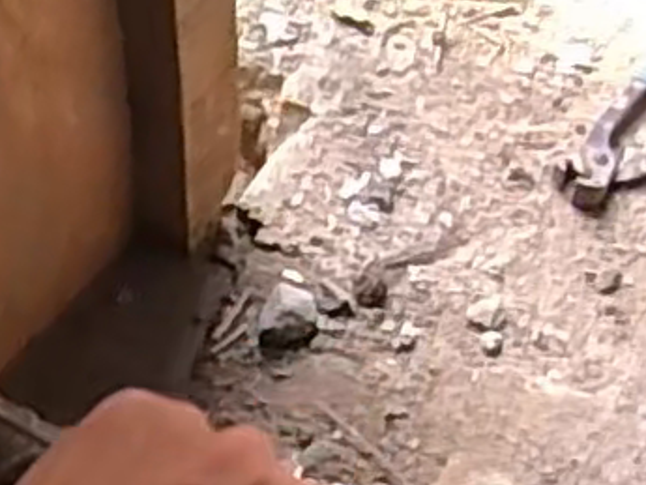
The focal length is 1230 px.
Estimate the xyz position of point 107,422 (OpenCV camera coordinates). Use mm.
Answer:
(-61, 51, 354)

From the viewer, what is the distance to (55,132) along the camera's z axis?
60.1cm

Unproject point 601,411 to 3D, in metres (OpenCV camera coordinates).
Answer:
(0.159, 0.096, 0.690)

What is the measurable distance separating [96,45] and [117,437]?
28.9 centimetres

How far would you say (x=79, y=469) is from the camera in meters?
0.345

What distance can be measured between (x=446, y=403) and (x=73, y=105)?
0.260 metres

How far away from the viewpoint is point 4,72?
0.539m

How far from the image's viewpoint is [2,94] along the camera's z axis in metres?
0.544

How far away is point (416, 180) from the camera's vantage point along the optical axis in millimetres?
792

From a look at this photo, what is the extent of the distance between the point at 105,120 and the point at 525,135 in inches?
11.97

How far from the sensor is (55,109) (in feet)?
1.940

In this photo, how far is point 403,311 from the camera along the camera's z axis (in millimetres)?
730

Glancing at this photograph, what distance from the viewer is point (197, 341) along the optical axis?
71.3 cm

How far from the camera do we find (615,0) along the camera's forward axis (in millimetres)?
895

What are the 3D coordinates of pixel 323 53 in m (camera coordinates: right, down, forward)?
(0.001, -0.129, 0.855)

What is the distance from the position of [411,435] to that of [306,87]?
0.269 m
